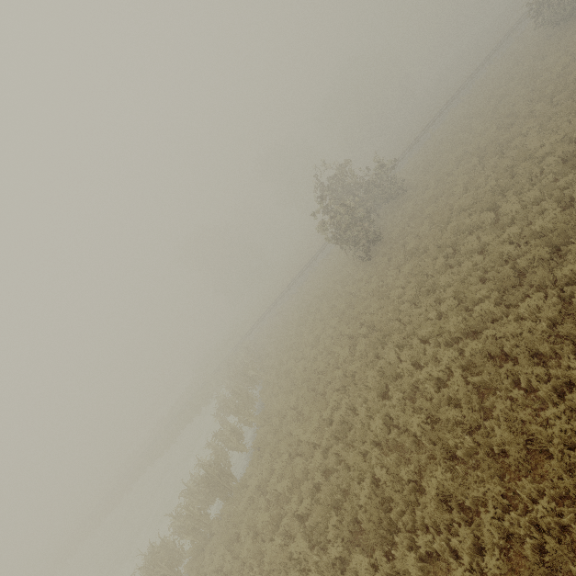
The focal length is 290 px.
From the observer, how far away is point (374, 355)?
1310cm

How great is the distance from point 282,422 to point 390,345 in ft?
23.8

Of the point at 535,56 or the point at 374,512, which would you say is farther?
the point at 535,56

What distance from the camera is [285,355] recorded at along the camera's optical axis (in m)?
21.2

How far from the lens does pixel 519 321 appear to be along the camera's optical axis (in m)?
8.35

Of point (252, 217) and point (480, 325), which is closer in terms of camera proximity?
point (480, 325)

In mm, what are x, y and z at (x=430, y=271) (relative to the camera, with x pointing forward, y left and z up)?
(13560, -6597, 772)

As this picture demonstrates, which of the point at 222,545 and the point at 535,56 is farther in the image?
the point at 535,56

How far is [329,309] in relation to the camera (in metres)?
20.7

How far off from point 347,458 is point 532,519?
548 centimetres

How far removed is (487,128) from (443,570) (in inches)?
947

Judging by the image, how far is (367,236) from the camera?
1931 cm

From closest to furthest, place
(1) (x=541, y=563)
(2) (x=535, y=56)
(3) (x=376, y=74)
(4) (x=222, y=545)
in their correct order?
(1) (x=541, y=563) → (4) (x=222, y=545) → (2) (x=535, y=56) → (3) (x=376, y=74)

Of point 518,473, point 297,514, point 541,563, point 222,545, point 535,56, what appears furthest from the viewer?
point 535,56

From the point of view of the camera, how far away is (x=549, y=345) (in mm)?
7153

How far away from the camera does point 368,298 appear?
17.1 meters
